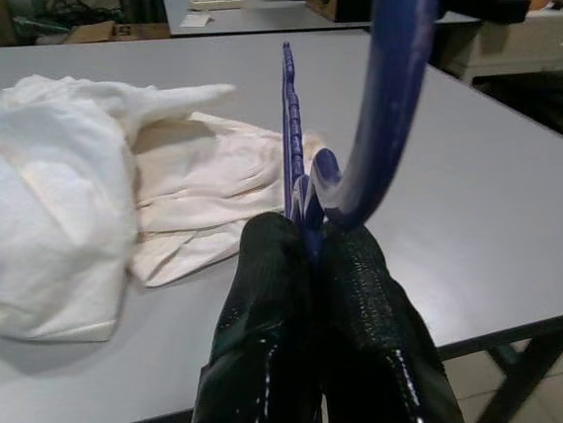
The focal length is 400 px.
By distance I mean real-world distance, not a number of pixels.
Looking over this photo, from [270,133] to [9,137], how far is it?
21.8cm

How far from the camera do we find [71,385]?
0.20m

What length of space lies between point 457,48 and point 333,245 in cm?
107.5

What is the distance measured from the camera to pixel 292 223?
0.08m

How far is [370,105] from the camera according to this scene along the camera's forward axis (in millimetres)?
52

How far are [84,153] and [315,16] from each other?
0.80 m

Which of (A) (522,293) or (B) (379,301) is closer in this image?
(B) (379,301)

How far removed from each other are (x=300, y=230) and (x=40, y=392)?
192mm

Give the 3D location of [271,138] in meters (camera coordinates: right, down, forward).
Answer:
(-0.010, -0.070, 0.384)

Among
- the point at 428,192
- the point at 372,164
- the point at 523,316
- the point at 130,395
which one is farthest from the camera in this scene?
the point at 428,192

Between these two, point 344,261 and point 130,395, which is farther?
point 130,395

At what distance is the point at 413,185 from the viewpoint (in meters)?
0.36

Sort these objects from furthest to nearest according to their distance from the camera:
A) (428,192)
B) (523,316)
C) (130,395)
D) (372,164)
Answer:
(428,192) → (523,316) → (130,395) → (372,164)

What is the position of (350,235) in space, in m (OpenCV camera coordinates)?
(0.013, 0.005, 0.073)

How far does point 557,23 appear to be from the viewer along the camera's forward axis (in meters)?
0.95

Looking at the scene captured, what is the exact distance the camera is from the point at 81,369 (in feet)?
0.68

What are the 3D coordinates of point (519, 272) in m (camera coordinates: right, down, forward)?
(0.165, 0.042, 0.276)

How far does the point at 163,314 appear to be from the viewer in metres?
0.24

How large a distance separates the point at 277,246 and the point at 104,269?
189 mm

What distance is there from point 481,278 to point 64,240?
26.2cm

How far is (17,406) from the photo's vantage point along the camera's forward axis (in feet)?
0.64

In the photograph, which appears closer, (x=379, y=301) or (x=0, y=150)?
(x=379, y=301)

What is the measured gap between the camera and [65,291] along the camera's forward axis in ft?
0.70
